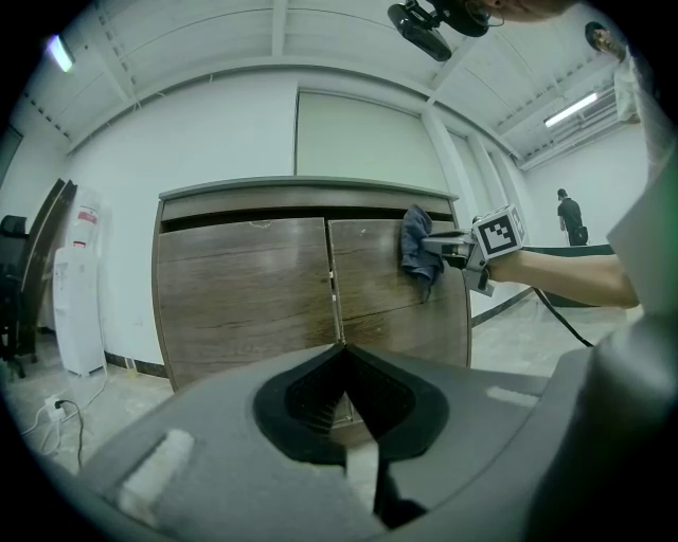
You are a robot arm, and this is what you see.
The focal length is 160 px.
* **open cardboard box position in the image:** No open cardboard box visible
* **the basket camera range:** No basket visible
